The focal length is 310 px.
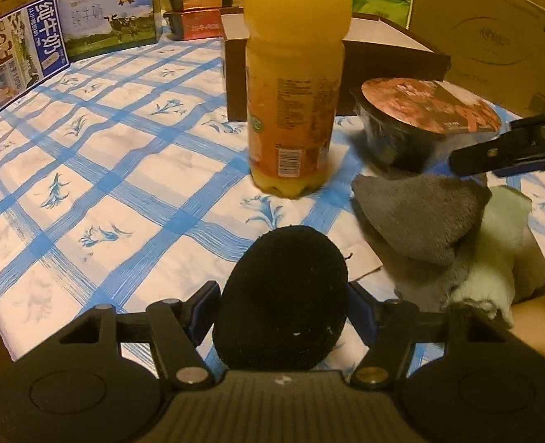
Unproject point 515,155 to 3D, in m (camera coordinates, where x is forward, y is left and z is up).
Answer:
(0.126, -0.132, 0.035)

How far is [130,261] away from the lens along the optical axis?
0.255 m

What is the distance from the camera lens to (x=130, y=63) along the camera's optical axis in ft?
1.912

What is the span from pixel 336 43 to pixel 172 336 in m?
0.233

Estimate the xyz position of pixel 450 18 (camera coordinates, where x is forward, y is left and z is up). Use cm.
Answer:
(46.9, -37.9, 43.3)

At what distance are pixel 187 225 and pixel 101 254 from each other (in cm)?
8.9

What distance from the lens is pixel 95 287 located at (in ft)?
0.765

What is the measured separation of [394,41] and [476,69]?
0.713 ft

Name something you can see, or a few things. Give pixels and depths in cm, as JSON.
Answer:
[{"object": "open dark box", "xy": [380, 60], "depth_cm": 35.9}, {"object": "sealed instant-noodle bowl", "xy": [427, 117], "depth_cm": 27.9}, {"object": "orange juice bottle", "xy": [295, 75], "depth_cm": 22.1}, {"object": "large cardboard box", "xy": [505, 22], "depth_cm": 39.6}]

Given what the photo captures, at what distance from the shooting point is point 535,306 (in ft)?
0.563

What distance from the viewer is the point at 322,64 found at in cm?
21.9

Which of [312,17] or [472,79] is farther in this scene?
[472,79]

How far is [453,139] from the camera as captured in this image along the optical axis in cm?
27.6

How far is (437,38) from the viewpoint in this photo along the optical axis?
51.9 cm

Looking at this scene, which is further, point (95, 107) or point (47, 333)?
point (95, 107)

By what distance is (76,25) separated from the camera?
1.871ft

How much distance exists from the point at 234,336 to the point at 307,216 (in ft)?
0.636

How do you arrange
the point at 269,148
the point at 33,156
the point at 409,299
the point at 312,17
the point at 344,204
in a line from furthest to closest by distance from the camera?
the point at 33,156 → the point at 344,204 → the point at 269,148 → the point at 409,299 → the point at 312,17
